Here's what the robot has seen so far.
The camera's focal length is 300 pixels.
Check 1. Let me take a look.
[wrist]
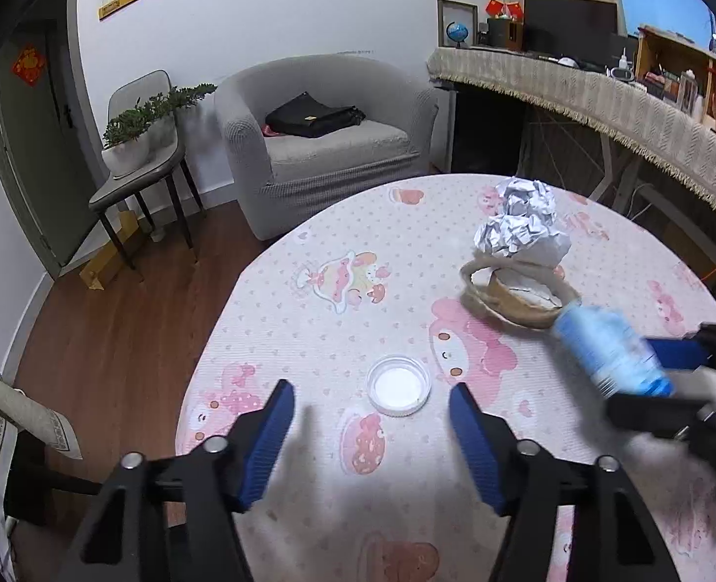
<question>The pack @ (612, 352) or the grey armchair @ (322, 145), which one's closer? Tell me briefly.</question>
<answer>the pack</answer>
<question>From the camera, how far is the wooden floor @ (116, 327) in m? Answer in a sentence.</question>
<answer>It's about 0.899 metres away.</answer>
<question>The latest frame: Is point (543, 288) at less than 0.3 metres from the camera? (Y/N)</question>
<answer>Y.</answer>
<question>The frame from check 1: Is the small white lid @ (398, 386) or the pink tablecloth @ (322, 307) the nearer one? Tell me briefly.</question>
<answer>Going with the small white lid.</answer>
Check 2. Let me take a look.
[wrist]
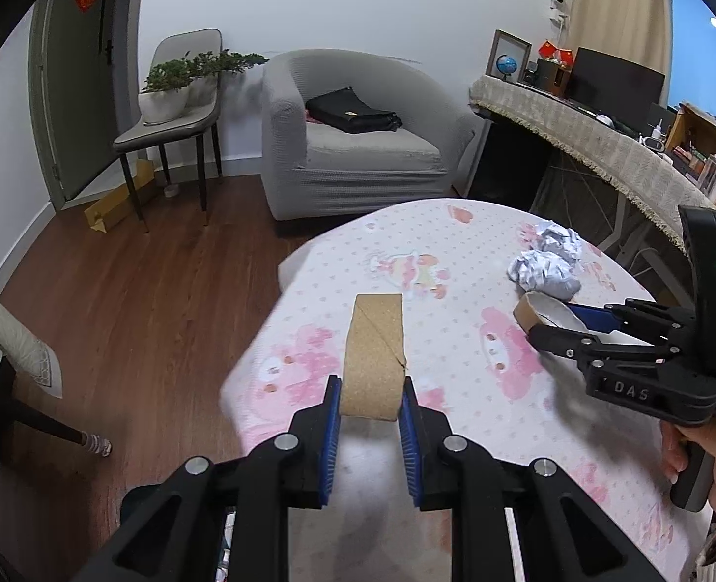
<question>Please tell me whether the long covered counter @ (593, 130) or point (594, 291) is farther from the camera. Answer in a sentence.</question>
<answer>The long covered counter @ (593, 130) is further.</answer>
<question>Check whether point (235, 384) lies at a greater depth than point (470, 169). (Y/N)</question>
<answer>N.</answer>
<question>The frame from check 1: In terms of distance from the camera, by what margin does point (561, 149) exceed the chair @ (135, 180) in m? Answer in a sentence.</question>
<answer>I'd say 0.297 metres.</answer>
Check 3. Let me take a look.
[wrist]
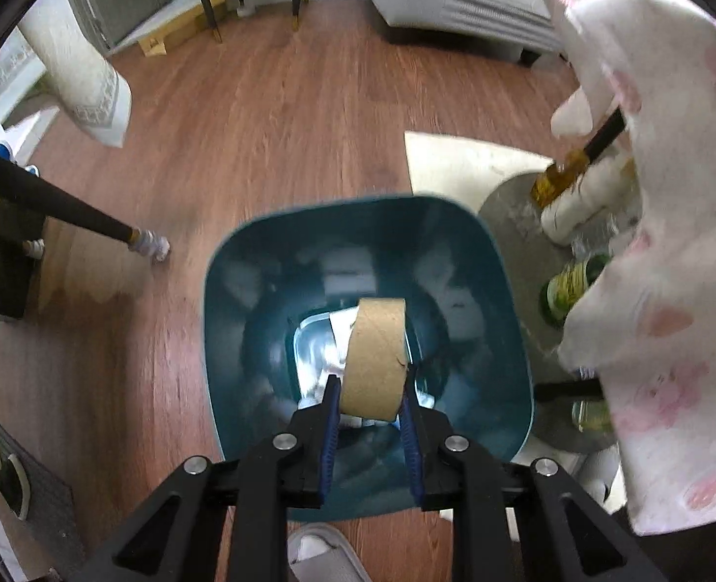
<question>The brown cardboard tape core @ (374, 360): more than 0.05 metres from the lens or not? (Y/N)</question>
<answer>Y.</answer>
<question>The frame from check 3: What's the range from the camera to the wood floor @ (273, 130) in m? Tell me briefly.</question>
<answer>0.596 metres.</answer>
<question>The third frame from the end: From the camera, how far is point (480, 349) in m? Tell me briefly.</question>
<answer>About 0.155 metres.</answer>
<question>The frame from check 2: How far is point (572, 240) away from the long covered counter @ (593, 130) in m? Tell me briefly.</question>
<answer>~0.889 metres</answer>
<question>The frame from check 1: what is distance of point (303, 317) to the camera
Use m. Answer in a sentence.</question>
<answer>The depth is 0.180 metres.</answer>
